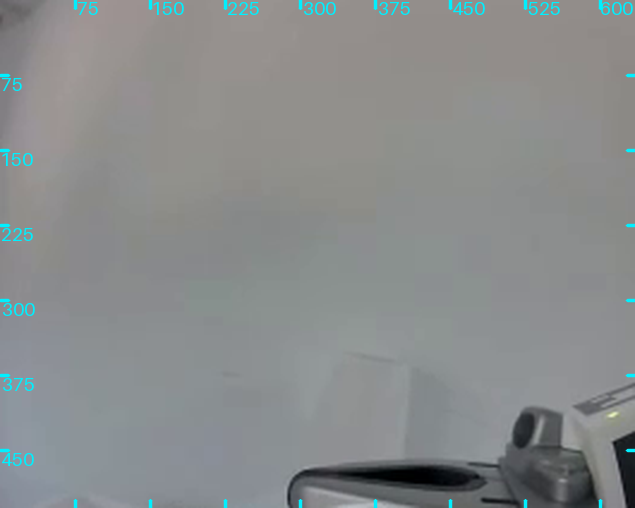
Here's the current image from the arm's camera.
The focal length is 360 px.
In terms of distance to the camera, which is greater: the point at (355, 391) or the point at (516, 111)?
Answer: the point at (516, 111)
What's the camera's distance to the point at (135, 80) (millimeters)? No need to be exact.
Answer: around 764 millimetres
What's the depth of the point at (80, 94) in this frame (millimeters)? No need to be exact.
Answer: around 780 millimetres
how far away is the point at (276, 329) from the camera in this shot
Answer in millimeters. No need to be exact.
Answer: around 631 millimetres
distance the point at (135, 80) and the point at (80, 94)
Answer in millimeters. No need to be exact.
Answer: around 157 millimetres
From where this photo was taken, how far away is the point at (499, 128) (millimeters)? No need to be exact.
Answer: around 662 millimetres
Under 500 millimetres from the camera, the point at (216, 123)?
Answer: no
